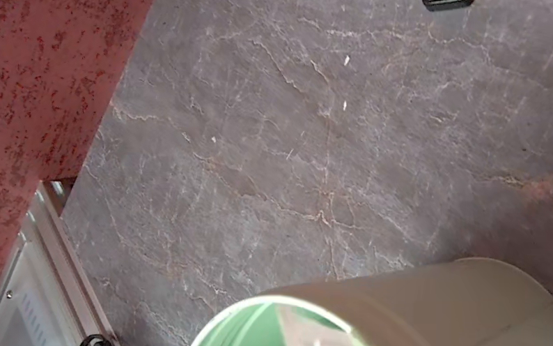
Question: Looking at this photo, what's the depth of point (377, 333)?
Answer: ~11.8 centimetres

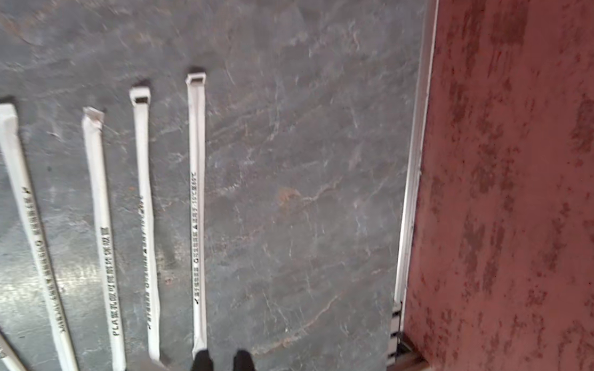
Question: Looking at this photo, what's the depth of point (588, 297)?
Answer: ~36.0 centimetres

